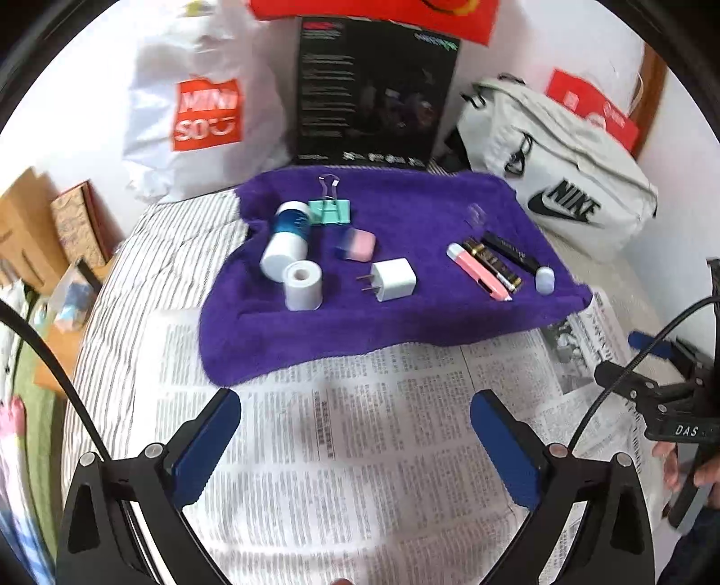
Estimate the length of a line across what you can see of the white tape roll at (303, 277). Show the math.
True size ≈ 2.8 cm
Edge pixels: (284, 285), (321, 285)
Size in the image = 321 - 284 = 37 px
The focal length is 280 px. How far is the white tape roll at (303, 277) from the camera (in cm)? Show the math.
Distance = focal length × true size / size in the image = 280 × 2.8 / 37 = 21.2 cm
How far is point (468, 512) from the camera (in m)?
0.139
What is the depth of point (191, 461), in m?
0.064
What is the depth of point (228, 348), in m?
0.170
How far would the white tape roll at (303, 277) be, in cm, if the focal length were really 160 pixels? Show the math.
Distance = focal length × true size / size in the image = 160 × 2.8 / 37 = 12.1 cm
